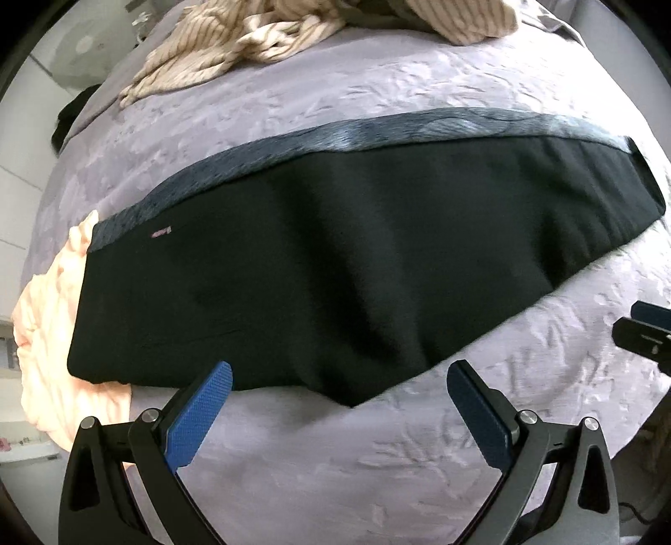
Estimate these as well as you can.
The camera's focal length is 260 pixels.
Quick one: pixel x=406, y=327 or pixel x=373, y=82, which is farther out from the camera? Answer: Pixel x=373, y=82.
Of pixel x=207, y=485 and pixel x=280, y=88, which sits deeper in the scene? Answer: Pixel x=280, y=88.
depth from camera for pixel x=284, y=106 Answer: ~8.7 in.
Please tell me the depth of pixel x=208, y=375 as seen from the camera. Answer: ~3.6 in.
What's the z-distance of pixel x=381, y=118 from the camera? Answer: ~7.6 in.
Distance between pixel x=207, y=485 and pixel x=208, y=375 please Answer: ~6.6 in.
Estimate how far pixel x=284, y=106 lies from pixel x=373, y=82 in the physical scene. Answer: ~3.9 in.
